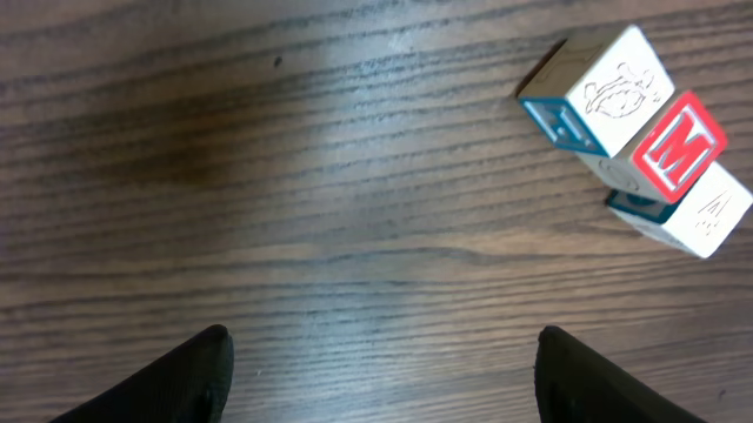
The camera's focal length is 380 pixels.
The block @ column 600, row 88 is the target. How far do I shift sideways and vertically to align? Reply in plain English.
The planar move that aligns the end effector with the block @ column 600, row 88 is 71 millimeters right and 54 millimeters up.

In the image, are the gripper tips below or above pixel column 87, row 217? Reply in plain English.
In the image, the gripper tips are below pixel column 87, row 217.

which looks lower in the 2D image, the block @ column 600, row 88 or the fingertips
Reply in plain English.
The fingertips are lower in the 2D image.

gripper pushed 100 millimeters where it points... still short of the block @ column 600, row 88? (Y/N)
N

